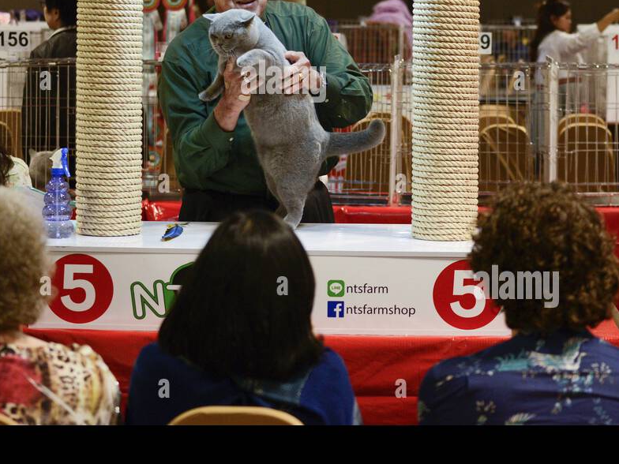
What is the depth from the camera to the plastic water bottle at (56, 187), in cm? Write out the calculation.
Opposite edges: (53, 152), (61, 239)
Real span parallel to the image plane ~ 24.6 cm
Span in the image = sqrt((61 - 53)**2 + (239 - 152)**2) = 87 px
Focal length ~ 1180 px
Depth = focal length * real span / span in the image = 1180 * 24.6 / 87 = 333.7 cm
